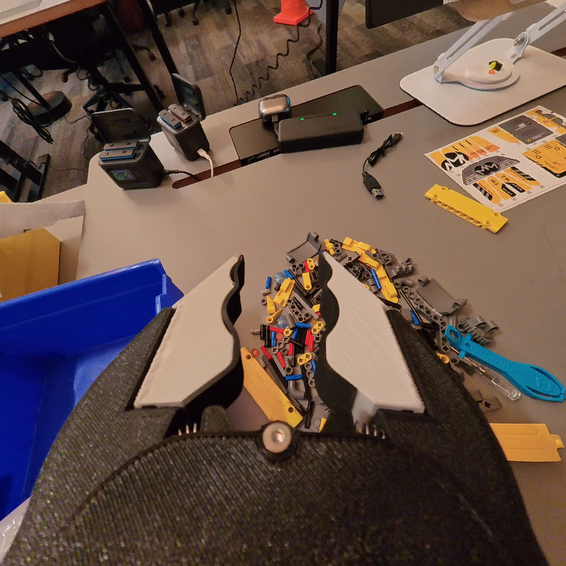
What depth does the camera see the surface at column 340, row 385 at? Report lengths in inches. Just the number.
2.7
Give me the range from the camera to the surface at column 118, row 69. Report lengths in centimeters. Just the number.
239.6
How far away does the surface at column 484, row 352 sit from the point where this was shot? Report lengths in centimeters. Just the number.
21.7
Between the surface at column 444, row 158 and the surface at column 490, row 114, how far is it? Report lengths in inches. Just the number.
4.3
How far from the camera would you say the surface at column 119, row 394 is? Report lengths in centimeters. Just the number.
6.3
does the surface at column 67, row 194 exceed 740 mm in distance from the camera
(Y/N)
N
